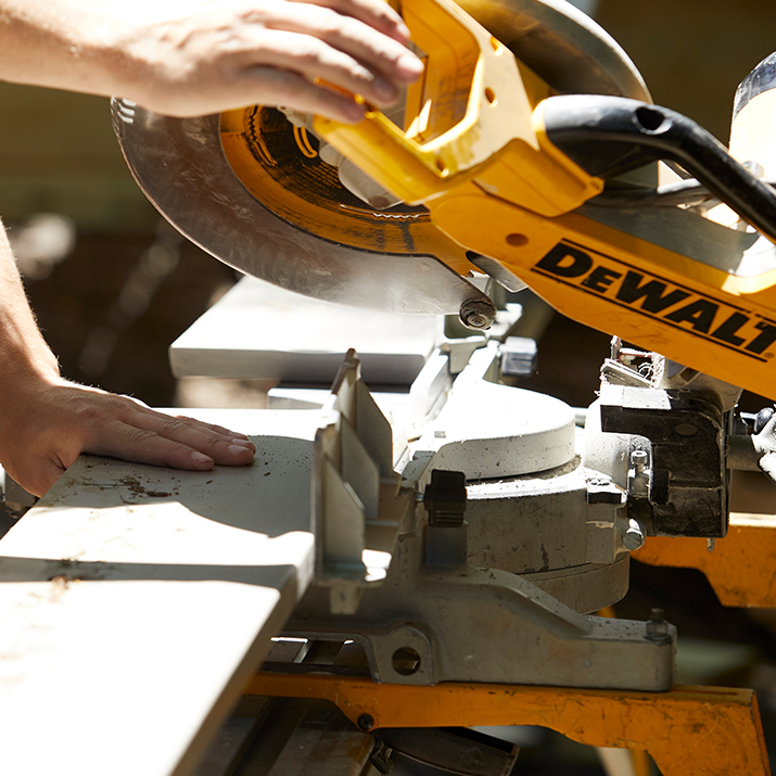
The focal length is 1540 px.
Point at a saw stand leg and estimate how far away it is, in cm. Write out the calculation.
Position in the image: (563, 711)
Edges: (252, 684), (763, 738)
Size in pixels = sqrt((763 - 252)^2 + (738 - 684)^2) = 514 px
True size ≈ 25.7 cm
Depth = focal length * true size / size in pixels = 1540 * 25.7 / 514 = 77.0 cm
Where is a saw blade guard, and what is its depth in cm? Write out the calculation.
Position in the image: (331, 192)
Edges: (181, 230), (605, 35)
Size in pixels = sqrt((605 - 181)^2 + (230 - 35)^2) = 467 px
True size ≈ 25.9 cm
Depth = focal length * true size / size in pixels = 1540 * 25.9 / 467 = 85.4 cm
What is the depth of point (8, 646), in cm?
62.2
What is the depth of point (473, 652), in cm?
77.7
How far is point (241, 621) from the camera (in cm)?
63.3
